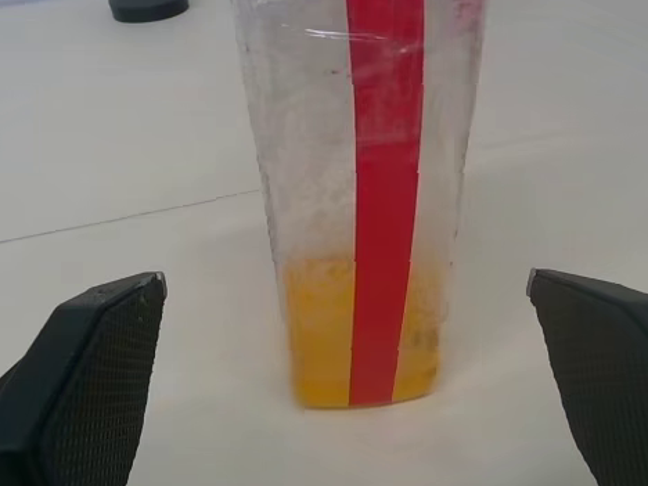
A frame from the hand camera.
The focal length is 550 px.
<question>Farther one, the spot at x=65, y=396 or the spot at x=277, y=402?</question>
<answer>spot at x=277, y=402</answer>
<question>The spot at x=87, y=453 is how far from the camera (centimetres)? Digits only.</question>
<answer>6.6</answer>
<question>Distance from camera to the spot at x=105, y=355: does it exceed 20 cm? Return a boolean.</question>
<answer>false</answer>
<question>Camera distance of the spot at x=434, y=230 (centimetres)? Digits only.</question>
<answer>12.6</answer>
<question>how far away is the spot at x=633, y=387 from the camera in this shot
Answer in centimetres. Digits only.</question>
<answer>7.4</answer>
